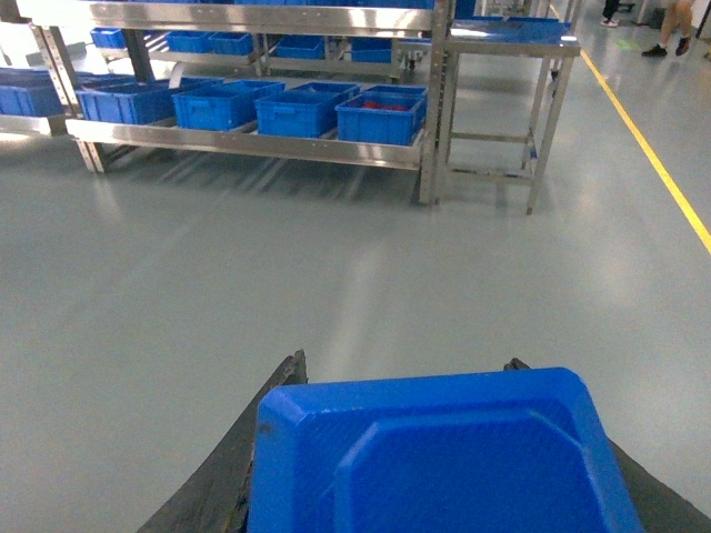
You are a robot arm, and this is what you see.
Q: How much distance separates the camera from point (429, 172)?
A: 2.19 meters
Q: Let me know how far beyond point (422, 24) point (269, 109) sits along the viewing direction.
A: 0.41 meters
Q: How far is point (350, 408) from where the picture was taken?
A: 0.06 meters
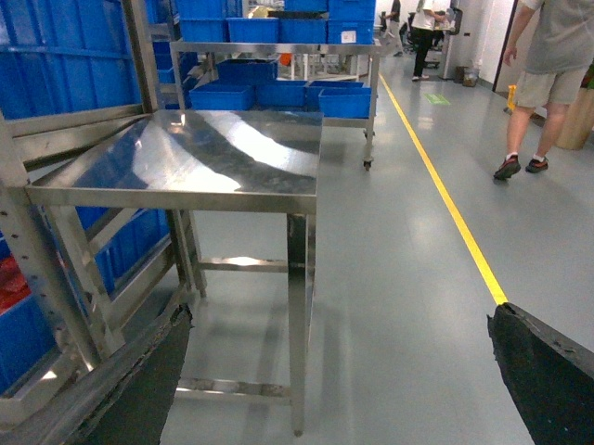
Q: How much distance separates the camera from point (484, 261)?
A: 1.87 meters
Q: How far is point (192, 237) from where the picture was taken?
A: 1.43 meters
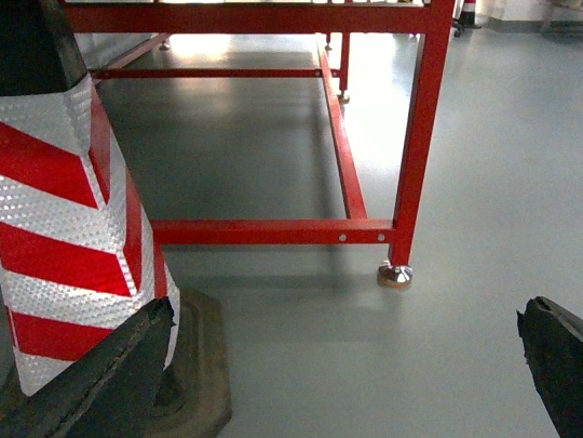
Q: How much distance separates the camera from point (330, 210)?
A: 1.23 meters
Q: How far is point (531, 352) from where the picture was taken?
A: 0.10 meters
